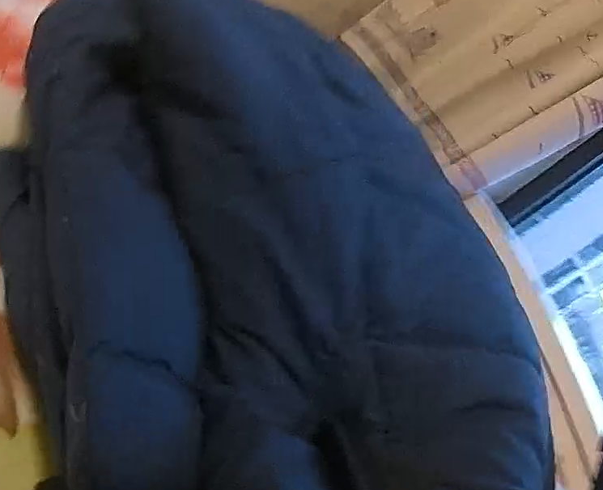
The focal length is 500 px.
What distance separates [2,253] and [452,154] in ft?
2.726

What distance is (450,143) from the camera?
0.902m

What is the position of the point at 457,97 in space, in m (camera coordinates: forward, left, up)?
(0.994, -0.335, 0.315)

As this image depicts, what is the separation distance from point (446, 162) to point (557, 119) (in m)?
0.227

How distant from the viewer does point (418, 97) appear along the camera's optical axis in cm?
107.8

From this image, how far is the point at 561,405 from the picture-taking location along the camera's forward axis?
682 mm

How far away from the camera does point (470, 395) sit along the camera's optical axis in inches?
4.66

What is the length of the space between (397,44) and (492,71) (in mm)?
243

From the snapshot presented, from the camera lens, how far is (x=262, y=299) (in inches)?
4.56

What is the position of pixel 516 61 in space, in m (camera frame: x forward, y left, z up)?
(0.931, -0.457, 0.392)

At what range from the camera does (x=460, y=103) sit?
98.5 centimetres

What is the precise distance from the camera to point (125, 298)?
0.329 ft

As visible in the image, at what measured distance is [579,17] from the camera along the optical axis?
0.861 metres

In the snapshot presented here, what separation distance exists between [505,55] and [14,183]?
1040 millimetres

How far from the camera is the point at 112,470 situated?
78 millimetres

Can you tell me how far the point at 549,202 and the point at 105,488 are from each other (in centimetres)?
140.5

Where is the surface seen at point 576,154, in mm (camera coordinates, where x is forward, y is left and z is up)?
(1206, -756, 264)
